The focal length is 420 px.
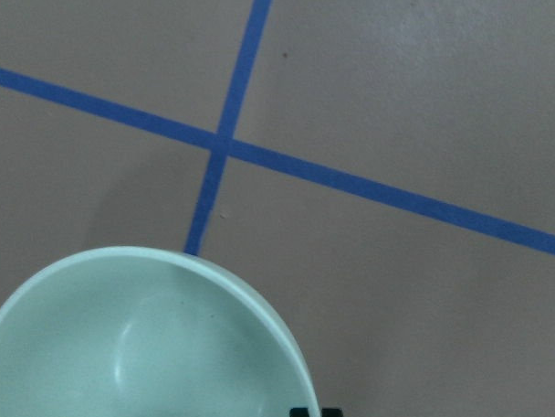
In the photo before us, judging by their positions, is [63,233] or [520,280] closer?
[520,280]

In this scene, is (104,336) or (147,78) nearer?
(104,336)

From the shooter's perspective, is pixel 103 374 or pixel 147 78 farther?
pixel 147 78

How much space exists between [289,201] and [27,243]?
159 millimetres

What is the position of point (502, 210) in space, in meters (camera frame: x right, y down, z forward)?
(0.120, 0.001, 0.224)

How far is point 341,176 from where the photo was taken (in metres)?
0.232

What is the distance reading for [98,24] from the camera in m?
0.244

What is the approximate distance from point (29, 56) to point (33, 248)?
114 mm

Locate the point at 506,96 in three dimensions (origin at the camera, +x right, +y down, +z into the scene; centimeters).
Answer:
(12.2, -6.0, 22.2)

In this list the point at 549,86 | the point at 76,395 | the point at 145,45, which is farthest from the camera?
the point at 145,45

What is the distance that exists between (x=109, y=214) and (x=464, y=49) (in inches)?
8.59

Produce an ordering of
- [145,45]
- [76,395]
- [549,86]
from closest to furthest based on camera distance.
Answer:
1. [76,395]
2. [549,86]
3. [145,45]

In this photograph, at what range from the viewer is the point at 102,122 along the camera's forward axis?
244 mm

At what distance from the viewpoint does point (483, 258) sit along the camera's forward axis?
0.740ft

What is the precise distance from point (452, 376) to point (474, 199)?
0.314 ft

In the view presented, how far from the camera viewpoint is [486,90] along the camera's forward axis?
223 mm

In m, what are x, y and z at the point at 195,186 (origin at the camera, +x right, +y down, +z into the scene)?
(-0.047, -0.013, 0.241)

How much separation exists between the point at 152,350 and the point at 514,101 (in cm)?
22.5

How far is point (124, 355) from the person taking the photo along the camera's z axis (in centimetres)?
20.4

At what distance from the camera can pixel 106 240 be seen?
0.809 feet

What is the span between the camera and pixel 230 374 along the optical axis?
0.205m

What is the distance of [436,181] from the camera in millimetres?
227

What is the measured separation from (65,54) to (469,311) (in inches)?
10.69
